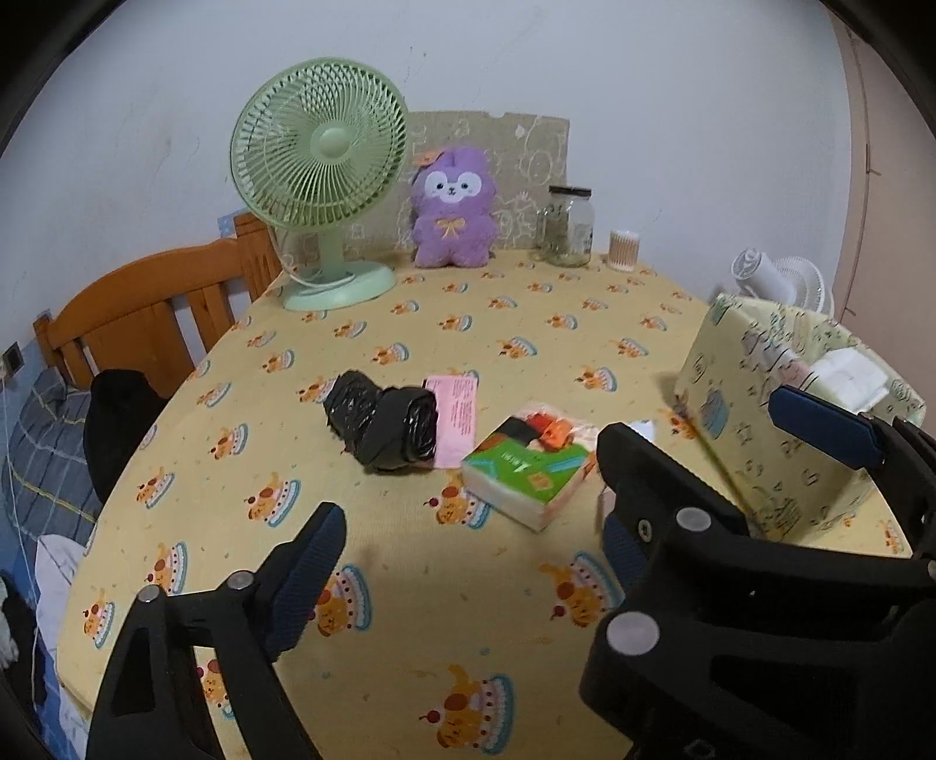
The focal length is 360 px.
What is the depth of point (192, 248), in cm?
50.5
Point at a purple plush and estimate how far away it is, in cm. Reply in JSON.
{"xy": [453, 193], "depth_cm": 49.5}
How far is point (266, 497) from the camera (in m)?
0.20
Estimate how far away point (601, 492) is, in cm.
20.0
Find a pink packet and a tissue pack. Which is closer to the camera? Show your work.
Pink packet: pixel (456, 391), depth ≈ 26.6 cm
Tissue pack: pixel (527, 468), depth ≈ 18.5 cm
Depths: 18.5 < 26.6
Closer: tissue pack
